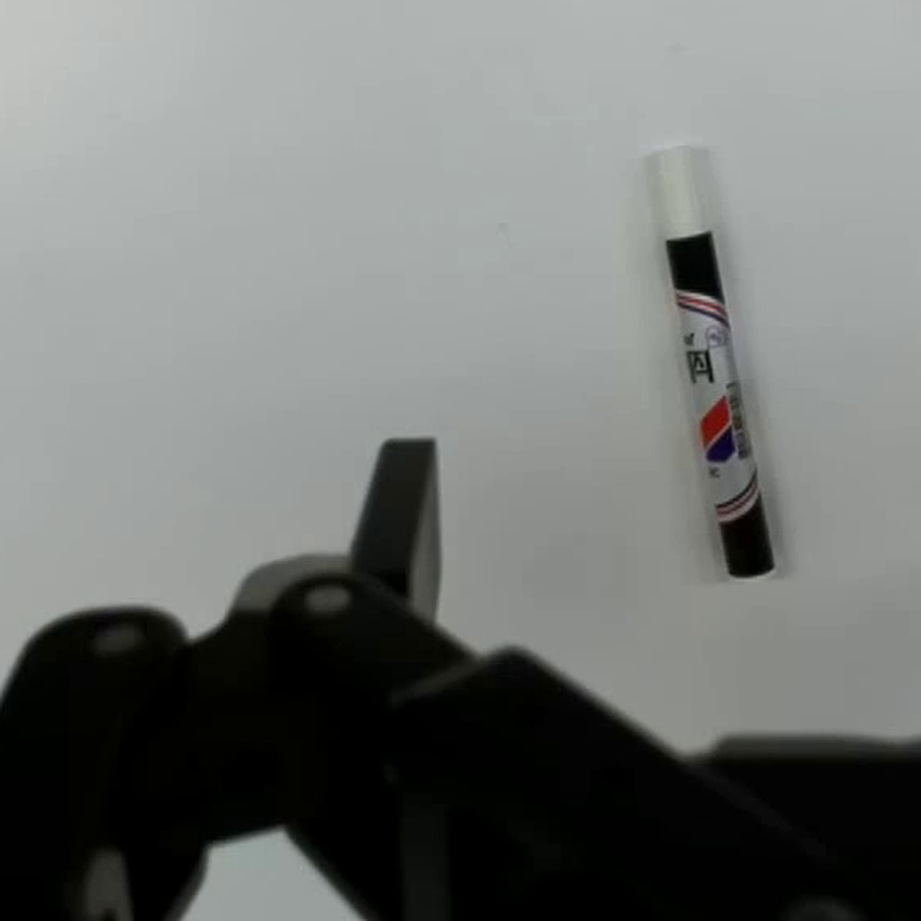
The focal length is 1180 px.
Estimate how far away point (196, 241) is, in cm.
40.9
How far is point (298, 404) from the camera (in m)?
0.416
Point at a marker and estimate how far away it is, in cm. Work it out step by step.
Pixel: (724, 446)
Opposite edges: (668, 150), (749, 577)
Size in the image = sqrt((749 - 668)^2 + (577 - 150)^2) = 435 px
Real size: about 14.5 cm
Depth = focal length * real size / size in the image = 1180 * 14.5 / 435 = 39.3 cm
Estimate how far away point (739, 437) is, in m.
0.393
